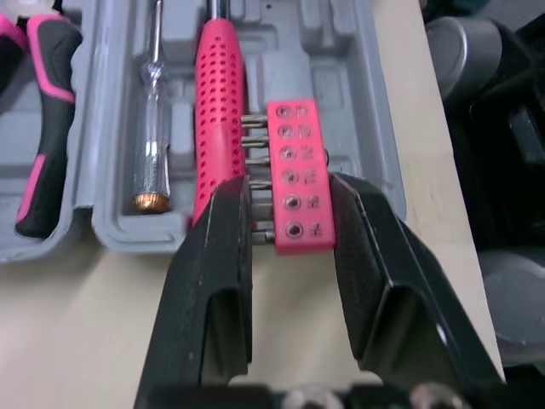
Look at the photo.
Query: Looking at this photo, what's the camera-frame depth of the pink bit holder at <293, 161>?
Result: 95 millimeters.
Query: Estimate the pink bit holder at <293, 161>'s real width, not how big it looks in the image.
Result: About 16 millimeters across.
